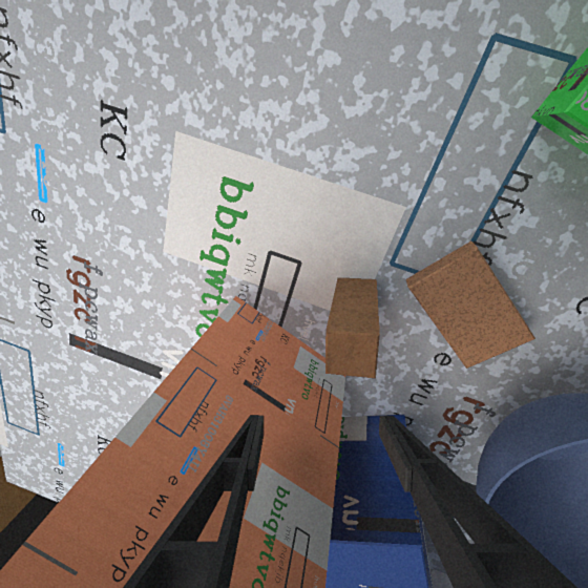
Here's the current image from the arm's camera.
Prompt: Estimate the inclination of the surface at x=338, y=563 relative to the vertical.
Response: 90°

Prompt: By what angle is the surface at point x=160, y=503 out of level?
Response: 90°

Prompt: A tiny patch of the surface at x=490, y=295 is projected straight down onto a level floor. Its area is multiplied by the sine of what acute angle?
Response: 90°

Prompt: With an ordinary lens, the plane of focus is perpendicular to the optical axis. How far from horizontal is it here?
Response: 27°

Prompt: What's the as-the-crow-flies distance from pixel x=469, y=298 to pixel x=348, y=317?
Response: 6.9cm

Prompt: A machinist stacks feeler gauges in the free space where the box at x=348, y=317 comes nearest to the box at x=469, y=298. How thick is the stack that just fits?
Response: 1.6cm

